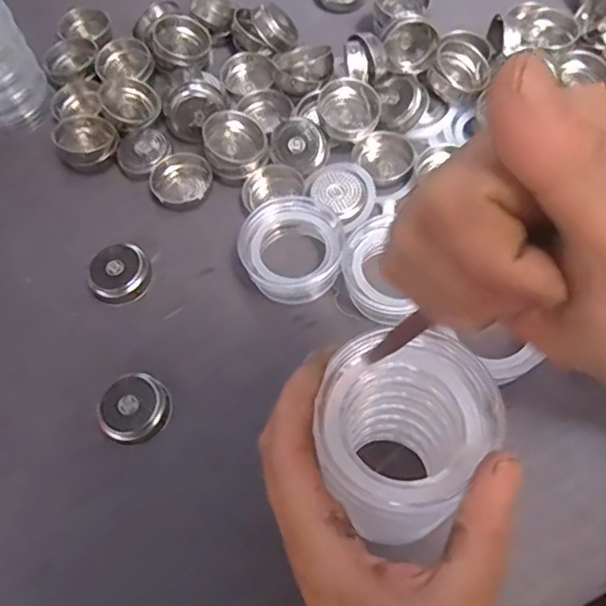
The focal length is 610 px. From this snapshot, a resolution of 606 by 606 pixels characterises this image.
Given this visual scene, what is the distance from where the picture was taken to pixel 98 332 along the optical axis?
40.4cm

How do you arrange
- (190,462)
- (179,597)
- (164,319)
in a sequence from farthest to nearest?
(164,319) → (190,462) → (179,597)

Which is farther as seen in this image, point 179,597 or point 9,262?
point 9,262

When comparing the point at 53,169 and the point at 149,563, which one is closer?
the point at 149,563

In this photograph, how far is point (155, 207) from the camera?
17.67 inches

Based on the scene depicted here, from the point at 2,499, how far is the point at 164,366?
0.400 feet

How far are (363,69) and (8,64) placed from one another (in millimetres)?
273

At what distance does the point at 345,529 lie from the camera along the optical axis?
0.685 ft

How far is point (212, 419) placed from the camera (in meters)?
0.375

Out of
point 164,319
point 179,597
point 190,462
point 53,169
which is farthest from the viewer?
point 53,169

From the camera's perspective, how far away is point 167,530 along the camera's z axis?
341mm

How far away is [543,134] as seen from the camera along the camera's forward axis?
0.118 m

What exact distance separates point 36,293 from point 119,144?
5.33 inches

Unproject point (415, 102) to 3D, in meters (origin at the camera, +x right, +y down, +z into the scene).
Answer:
(0.084, -0.150, 0.454)

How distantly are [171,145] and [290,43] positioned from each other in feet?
0.447

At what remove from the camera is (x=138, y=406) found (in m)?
0.370

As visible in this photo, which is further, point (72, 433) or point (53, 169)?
point (53, 169)

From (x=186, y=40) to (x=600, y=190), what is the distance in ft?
1.481

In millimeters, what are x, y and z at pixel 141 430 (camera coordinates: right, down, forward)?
(-99, 78, 371)

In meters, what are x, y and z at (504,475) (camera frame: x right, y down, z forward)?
(0.067, 0.057, 0.202)

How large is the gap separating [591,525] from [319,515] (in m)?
0.211

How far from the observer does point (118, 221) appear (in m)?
0.444

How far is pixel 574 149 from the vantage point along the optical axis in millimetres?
119
